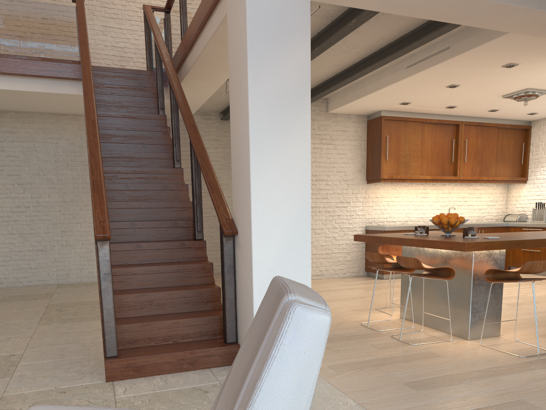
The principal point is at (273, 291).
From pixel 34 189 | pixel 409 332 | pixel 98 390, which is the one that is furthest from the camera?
pixel 34 189

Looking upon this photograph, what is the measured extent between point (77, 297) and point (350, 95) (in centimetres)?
510

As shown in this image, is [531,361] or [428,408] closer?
[428,408]

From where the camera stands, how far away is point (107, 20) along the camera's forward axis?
7.81 m

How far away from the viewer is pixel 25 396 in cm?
307

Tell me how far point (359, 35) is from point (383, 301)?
10.3ft

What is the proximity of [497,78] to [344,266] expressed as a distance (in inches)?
145

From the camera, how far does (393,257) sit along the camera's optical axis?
5163 millimetres

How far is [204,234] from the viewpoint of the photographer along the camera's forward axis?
4.25 meters

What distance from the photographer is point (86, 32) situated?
18.0 feet

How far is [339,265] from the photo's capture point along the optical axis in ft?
27.3

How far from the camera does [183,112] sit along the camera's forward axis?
458 centimetres

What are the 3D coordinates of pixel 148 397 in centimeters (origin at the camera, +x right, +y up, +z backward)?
(-81, -69, -301)

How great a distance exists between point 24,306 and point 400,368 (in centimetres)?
502

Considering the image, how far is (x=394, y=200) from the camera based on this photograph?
28.0 feet

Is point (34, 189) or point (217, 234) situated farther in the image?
point (34, 189)

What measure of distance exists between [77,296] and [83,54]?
3.33 m

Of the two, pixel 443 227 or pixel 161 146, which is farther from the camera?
pixel 161 146

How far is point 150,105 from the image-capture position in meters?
6.15

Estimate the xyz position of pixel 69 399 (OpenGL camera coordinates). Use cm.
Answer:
(-132, -70, -301)

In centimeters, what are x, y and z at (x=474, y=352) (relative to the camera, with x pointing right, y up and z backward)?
(168, -50, -387)

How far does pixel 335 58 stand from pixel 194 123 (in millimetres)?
2361

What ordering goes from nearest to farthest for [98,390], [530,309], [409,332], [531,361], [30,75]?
[98,390] < [531,361] < [409,332] < [530,309] < [30,75]
